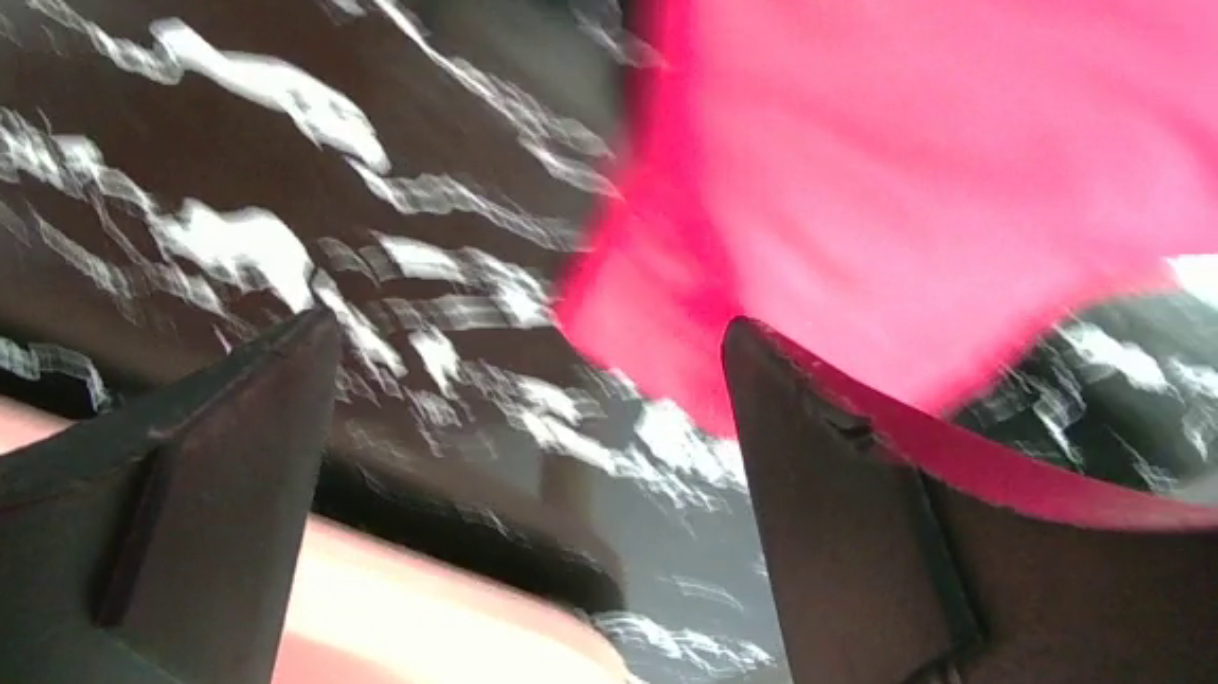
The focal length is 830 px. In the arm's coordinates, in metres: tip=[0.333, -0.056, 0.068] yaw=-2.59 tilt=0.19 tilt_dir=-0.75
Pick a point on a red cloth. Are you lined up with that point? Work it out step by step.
Red cloth: at (928, 130)
Going straight down, the gripper lands at: (548, 153)
Gap right in the picture ≈ 0.085 m
Gap up in the picture ≈ 0.012 m
Picture right, in the arm's axes = (cos(yaw), sin(yaw)) = (cos(-2.59), sin(-2.59)) = (-0.852, -0.524)
Picture up, in the arm's axes = (-sin(yaw), cos(yaw)) = (0.524, -0.852)
Move = gap right × picture right + gap up × picture up = 0.085 × (-0.852, -0.524) + 0.012 × (0.524, -0.852) = (-0.066, -0.055) m
Target = tip + move = (0.333, -0.056) + (-0.066, -0.055) = (0.267, -0.111) m
Length of the move = √((-0.066)² + (-0.055)²) = 0.086 m
Lined up (within 0.02 m)? 0.086 ≥ 0.02, so no
